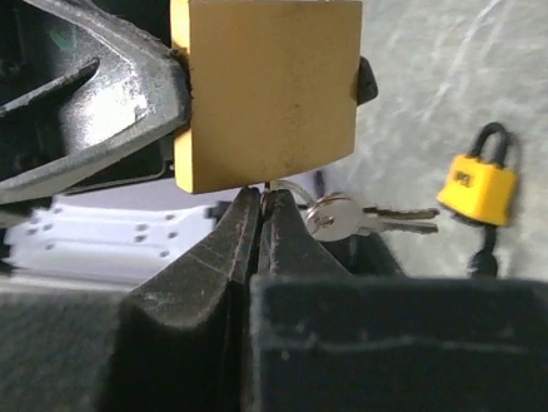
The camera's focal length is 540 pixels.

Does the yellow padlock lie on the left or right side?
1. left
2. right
2
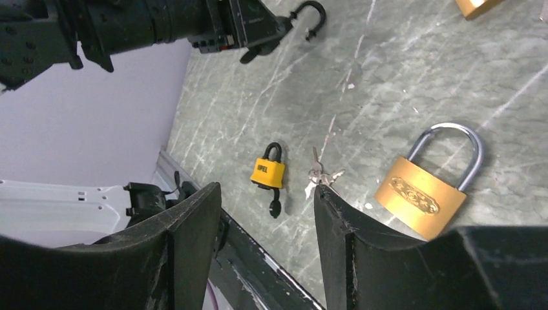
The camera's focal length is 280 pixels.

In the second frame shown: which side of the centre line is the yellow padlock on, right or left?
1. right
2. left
1
